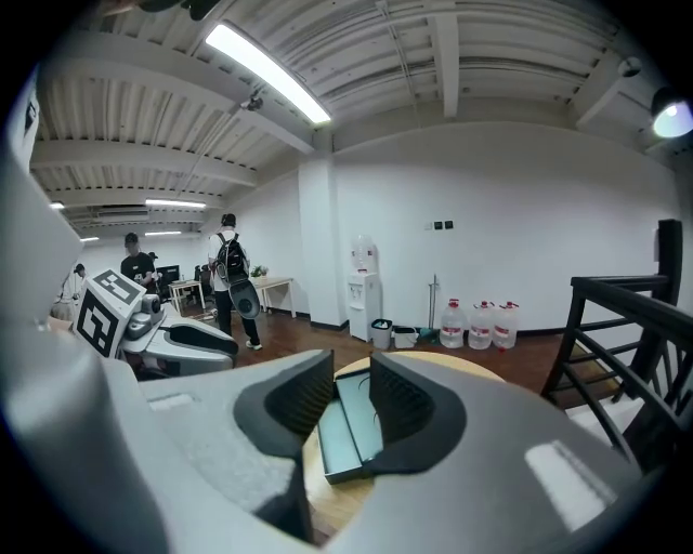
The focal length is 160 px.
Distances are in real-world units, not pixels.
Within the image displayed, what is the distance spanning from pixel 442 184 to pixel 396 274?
1.144 metres

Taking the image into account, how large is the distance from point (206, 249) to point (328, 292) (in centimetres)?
476.2

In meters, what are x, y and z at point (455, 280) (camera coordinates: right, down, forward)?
(1.148, 0.090, 1.612)

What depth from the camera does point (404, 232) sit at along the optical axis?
1.780m

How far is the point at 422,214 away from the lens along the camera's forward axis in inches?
65.45

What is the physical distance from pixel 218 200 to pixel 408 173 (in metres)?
4.246

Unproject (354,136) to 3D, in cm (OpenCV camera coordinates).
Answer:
(4.7, -176.1, 174.9)

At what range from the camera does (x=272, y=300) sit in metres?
2.957

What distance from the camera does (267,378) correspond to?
66mm

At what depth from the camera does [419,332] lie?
180.8cm

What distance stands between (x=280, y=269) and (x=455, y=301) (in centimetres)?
259.2

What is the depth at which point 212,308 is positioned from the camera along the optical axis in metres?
3.212

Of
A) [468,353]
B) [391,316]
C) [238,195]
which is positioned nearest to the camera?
[468,353]

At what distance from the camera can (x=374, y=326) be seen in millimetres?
1733

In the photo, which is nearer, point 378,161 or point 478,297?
point 478,297

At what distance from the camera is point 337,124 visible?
174.8 cm

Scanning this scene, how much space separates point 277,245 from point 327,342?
1793 mm

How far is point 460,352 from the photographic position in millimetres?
1419

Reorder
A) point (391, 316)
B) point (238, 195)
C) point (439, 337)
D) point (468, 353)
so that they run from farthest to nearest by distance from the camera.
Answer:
point (238, 195), point (391, 316), point (439, 337), point (468, 353)

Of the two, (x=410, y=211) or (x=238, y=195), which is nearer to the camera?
(x=410, y=211)

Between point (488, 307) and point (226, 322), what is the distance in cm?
283.2

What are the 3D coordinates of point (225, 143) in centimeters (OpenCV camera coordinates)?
(-177.8, -184.1, 160.0)
